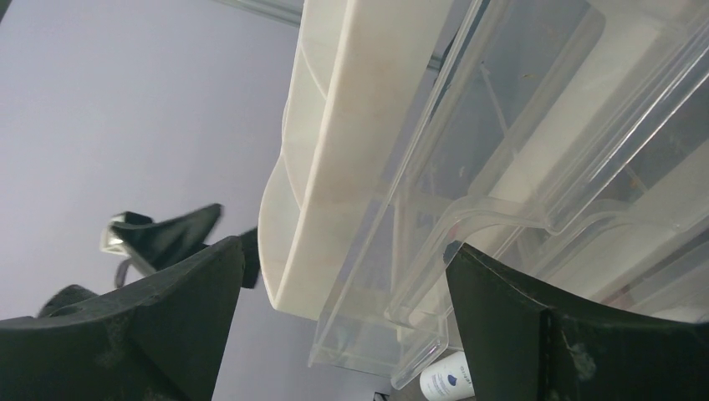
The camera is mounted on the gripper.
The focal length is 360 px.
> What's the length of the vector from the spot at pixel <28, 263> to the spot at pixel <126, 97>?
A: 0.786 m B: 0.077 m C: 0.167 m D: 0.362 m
D: 0.362 m
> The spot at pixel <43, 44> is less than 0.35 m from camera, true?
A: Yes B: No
B: No
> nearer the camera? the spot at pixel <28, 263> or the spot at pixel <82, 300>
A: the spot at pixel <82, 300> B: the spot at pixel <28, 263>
A: the spot at pixel <82, 300>
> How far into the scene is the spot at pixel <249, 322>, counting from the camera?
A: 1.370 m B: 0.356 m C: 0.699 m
C: 0.699 m
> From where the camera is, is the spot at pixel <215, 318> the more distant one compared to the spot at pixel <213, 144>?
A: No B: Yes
A: No
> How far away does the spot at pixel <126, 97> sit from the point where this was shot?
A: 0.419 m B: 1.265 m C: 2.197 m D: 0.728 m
D: 0.728 m
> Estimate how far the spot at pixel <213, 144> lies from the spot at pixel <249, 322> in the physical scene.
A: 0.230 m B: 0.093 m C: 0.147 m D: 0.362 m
D: 0.362 m
